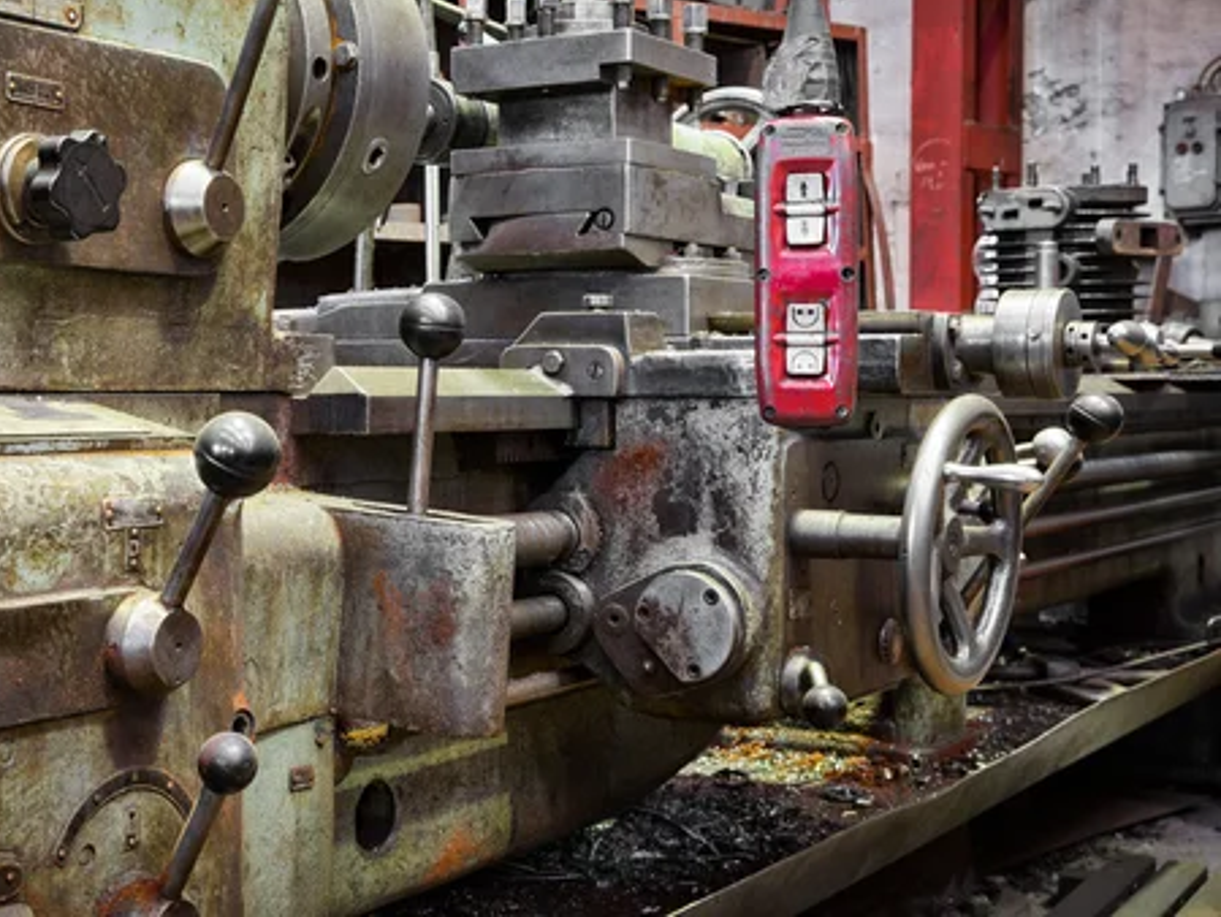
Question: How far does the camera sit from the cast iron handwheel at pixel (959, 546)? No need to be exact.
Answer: approximately 209cm

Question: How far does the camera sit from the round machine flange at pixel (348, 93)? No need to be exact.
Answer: approximately 200cm

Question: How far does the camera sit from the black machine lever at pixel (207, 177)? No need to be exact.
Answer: approximately 177cm

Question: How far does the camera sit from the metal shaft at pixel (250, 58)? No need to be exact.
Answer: approximately 171cm

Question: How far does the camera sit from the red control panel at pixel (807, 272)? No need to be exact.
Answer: approximately 196cm

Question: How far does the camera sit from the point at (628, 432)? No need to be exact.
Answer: approximately 215cm

